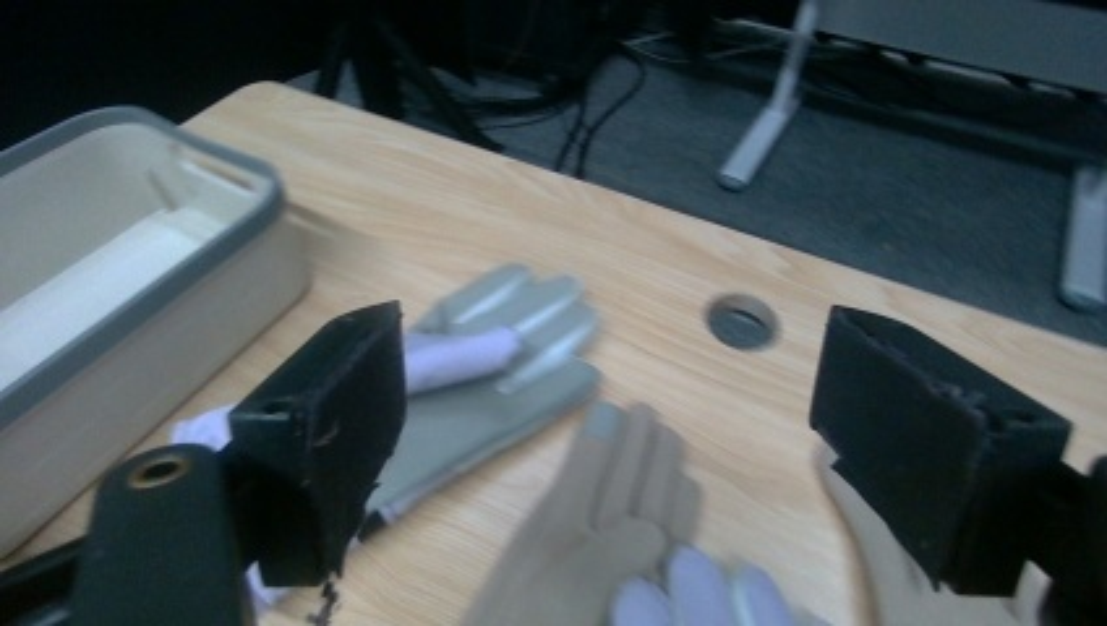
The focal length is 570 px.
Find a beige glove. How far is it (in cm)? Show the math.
Pixel: (617, 512)
Endpoints: (539, 505), (651, 572)
Apparent size = √((651 - 539)² + (572 - 505)²) = 131 px
Physical size ≈ 6.7 cm
Distance = focal length × physical size / apparent size = 570 × 6.7 / 131 = 29.2 cm
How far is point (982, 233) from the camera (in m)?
1.283
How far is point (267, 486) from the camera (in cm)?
6.5
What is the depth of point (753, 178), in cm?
141.0
